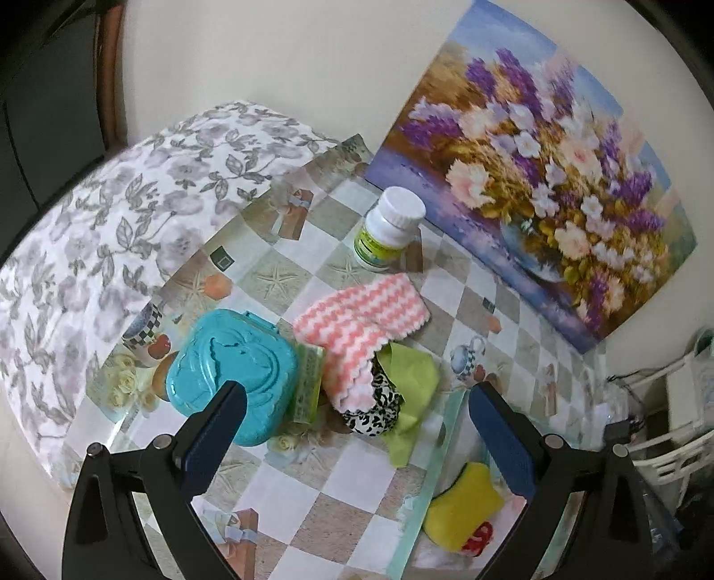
Input: How far off is the point at column 334, row 424 from whoever took this picture? Tell me briefly.
Output: I'd estimate 25.0 cm.
Input: Given the point at column 234, row 519 and the point at column 336, row 128, return the one closer to the camera. Tell me briefly.
Output: That's the point at column 234, row 519.
Input: Hey, which is nearer the camera, the point at column 305, row 355 or the point at column 542, row 238? Tell me briefly.
Output: The point at column 305, row 355 is nearer the lens.
Input: Need depth of the point at column 411, row 535 from the camera. Tell me briefly.
Output: Around 19.6 cm.
Input: For the log: distance between the point at column 411, row 535 and the point at column 542, row 238? Tell me briefly.
Output: My estimate is 46.0 cm.
